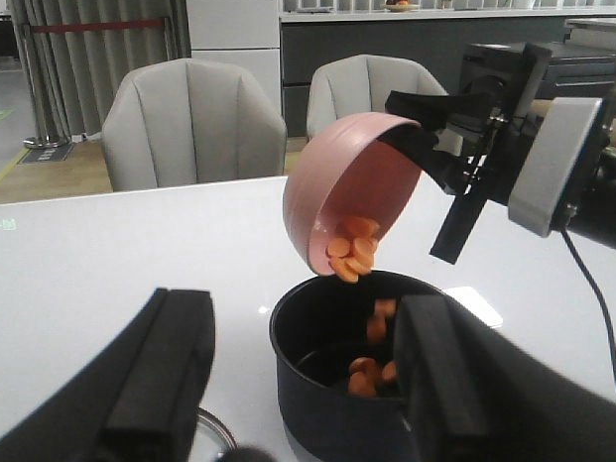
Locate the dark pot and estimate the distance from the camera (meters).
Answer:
(339, 425), 0.358 meters

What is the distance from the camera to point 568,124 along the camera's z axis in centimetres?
27.1

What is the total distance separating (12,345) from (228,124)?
3.095 ft

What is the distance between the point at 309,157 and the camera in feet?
1.068

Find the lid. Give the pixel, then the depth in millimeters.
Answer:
(216, 428), 420 millimeters

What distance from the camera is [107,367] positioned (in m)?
0.083

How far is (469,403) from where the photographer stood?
0.085 metres

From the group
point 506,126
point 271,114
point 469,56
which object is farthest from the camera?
point 271,114

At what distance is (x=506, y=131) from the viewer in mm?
304

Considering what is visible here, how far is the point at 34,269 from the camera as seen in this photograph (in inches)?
27.16

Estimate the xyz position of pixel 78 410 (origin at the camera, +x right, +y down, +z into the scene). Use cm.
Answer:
(-3.4, 2.6, 7.3)

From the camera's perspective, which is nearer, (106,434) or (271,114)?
(106,434)

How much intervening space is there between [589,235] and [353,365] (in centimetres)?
24.1

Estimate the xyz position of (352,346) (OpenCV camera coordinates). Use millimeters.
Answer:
(46, 120, 512)

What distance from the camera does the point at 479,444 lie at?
0.262 ft

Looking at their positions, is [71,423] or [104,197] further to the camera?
[104,197]

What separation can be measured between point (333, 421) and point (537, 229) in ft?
0.636

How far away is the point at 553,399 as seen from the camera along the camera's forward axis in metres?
0.074

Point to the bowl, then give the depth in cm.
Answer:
(329, 183), 30.3 cm

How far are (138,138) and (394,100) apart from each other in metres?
1.109
